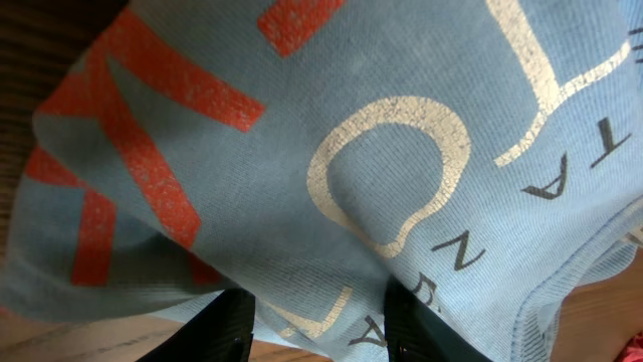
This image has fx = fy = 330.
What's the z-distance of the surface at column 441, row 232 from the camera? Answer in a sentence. Judging by eye, the surface at column 441, row 232 is 7.5 centimetres from the camera.
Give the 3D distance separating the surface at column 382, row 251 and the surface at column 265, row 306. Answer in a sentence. The distance from the surface at column 382, row 251 to the surface at column 265, row 306 is 3.7 centimetres.
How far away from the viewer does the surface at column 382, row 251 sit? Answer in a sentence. The z-distance from the camera to the surface at column 382, row 251 is 7.6 centimetres.
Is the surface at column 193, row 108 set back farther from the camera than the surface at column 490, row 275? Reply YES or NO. NO
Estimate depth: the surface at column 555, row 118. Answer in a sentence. The surface at column 555, row 118 appears at a camera distance of 6.3 centimetres.
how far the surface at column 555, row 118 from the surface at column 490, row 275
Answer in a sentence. The actual distance between the surface at column 555, row 118 and the surface at column 490, row 275 is close to 5.0 centimetres.
